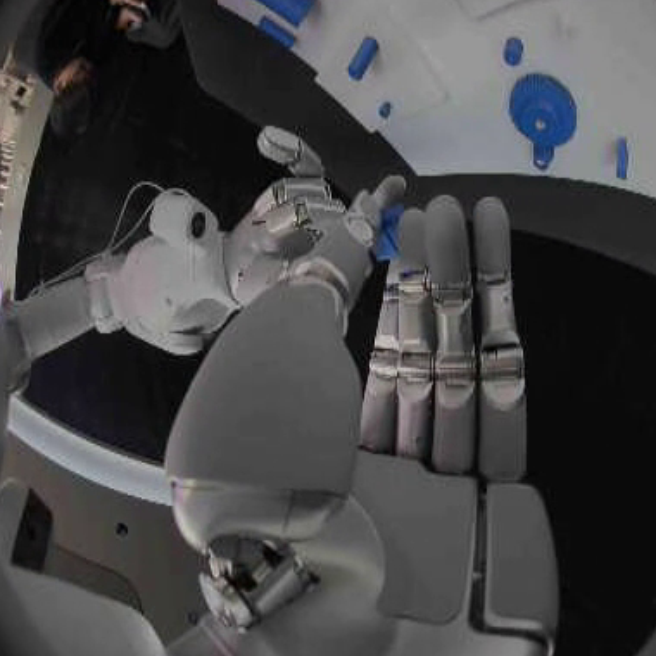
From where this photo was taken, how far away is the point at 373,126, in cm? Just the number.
28.1
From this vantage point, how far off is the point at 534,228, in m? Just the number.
0.254
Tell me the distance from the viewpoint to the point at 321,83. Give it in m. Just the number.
0.252
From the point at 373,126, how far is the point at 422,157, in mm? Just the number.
85
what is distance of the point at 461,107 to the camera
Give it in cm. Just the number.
17.2
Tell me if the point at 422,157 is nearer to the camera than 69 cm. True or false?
True
